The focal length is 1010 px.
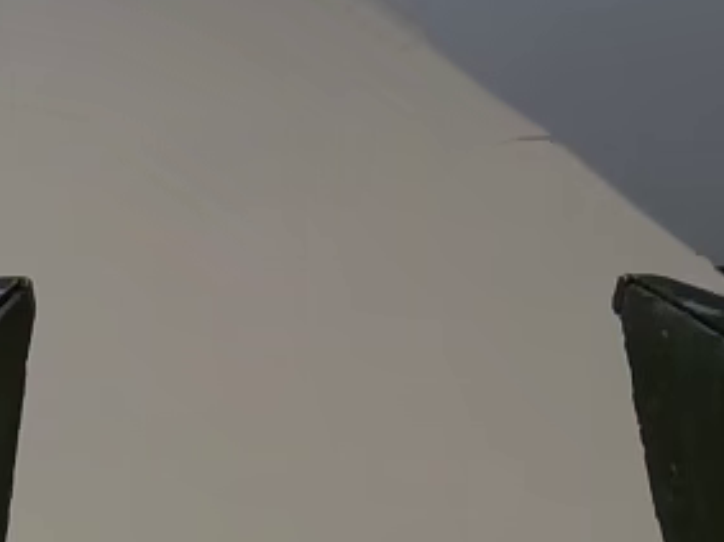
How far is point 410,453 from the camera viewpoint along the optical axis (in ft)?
0.956

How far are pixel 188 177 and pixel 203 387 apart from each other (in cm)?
16.0

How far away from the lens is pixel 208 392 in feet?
1.006

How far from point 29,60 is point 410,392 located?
0.366 metres

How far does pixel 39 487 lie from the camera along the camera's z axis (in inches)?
10.27

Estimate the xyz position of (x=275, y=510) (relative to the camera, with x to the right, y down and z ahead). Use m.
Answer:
(-0.023, 0.063, 0.265)

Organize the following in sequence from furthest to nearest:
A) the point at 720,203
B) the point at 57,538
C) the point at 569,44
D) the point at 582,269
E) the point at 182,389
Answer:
the point at 720,203
the point at 569,44
the point at 582,269
the point at 182,389
the point at 57,538

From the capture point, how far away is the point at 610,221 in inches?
17.73

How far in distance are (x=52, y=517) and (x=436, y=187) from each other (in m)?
0.260

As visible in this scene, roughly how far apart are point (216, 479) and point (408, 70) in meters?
0.387

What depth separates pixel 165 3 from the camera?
694 millimetres

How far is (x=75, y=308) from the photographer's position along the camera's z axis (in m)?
0.341

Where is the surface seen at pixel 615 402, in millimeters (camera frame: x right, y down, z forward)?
(78, 41, 327)

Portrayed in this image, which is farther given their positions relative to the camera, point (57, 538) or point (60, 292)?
point (60, 292)

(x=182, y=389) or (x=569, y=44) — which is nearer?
(x=182, y=389)

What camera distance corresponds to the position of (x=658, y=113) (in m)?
1.247

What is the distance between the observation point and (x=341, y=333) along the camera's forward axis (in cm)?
34.6

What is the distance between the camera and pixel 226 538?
25.3cm

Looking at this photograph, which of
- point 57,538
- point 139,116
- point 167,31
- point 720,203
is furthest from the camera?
point 720,203

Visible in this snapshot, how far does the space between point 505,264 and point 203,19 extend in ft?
1.167

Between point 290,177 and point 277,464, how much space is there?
7.90 inches

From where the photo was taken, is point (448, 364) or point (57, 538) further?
point (448, 364)

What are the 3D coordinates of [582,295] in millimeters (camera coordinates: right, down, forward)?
(81, 9, 387)
